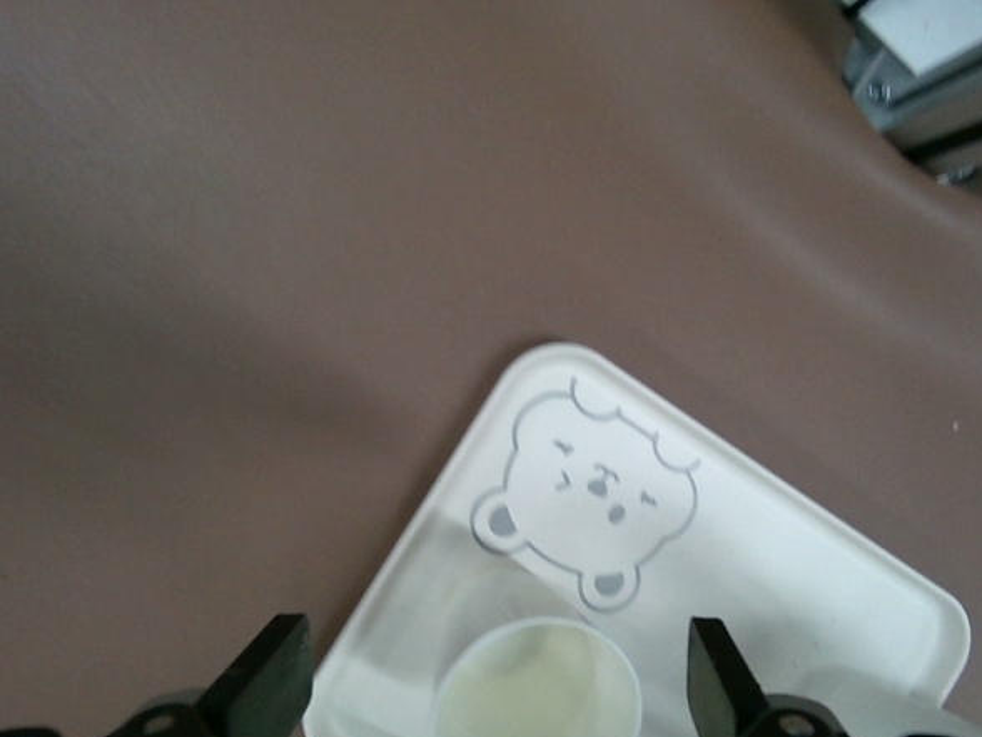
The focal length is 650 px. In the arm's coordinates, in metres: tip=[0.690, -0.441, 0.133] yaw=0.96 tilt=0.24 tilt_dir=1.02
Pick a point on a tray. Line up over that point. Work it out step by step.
Tray: pixel (580, 480)
Spot straight below the gripper: (448, 524)
Gap right in the picture ≈ 0.063 m
Gap up in the picture ≈ 0.017 m
Picture right, in the arm's axes = (cos(yaw), sin(yaw)) = (cos(0.96), sin(0.96)) = (0.574, 0.819)
Picture up, in the arm's axes = (-sin(yaw), cos(yaw)) = (-0.819, 0.574)
Move = gap right × picture right + gap up × picture up = 0.063 × (0.574, 0.819) + 0.017 × (-0.819, 0.574) = (0.022, 0.061) m
Target = tip + move = (0.690, -0.441) + (0.022, 0.061) = (0.712, -0.380) m
Length of the move = √(0.022² + 0.061²) = 0.065 m
Lined up already (within 0.02 m)? 0.065 ≥ 0.02, so no
